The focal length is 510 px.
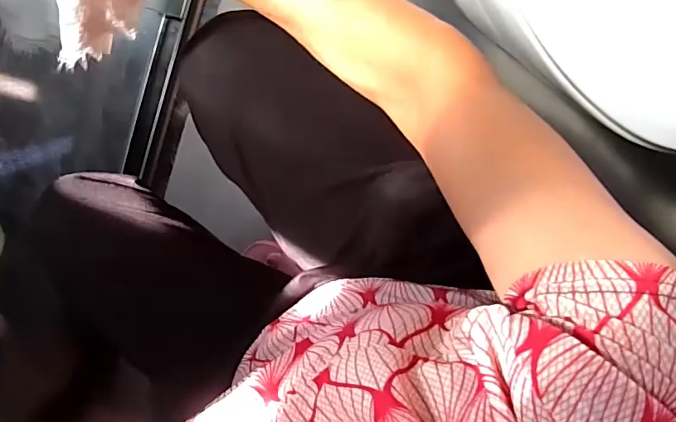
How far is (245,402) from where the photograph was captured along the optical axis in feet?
0.805

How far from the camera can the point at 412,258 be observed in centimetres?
40.4

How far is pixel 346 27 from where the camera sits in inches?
12.24

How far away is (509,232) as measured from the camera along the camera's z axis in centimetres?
21.7

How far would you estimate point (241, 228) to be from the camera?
0.755 meters

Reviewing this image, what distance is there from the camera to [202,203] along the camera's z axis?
2.400 feet

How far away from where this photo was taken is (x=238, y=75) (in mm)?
397
